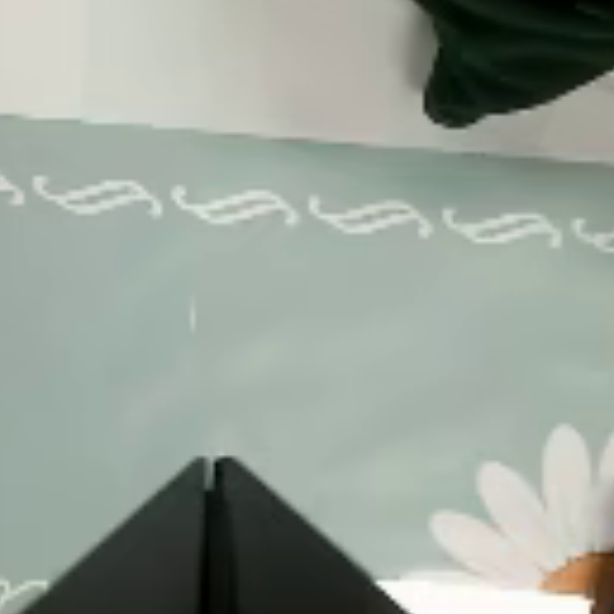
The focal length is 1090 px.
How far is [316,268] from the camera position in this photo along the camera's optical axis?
0.306m

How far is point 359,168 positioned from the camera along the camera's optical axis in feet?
0.974

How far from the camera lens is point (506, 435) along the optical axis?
33.7cm

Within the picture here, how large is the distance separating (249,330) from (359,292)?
3.3 centimetres

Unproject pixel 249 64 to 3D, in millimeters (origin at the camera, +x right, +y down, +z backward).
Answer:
(-15, -63, -281)

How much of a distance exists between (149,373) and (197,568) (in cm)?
15.7

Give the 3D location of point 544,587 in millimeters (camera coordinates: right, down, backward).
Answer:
(74, 89, -356)

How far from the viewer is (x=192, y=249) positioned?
0.297 m

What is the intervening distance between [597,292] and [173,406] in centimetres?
12.6

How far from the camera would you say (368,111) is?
291 millimetres

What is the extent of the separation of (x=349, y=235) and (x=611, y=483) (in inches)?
4.70

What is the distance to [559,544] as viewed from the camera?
354mm

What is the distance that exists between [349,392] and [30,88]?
126 mm

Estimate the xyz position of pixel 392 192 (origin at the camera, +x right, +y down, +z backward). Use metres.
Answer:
(0.023, -0.031, -0.301)

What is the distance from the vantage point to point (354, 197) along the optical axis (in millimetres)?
300

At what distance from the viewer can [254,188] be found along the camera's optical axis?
29.3cm

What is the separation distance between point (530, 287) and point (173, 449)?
113 mm

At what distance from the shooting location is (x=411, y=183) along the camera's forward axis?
0.301m
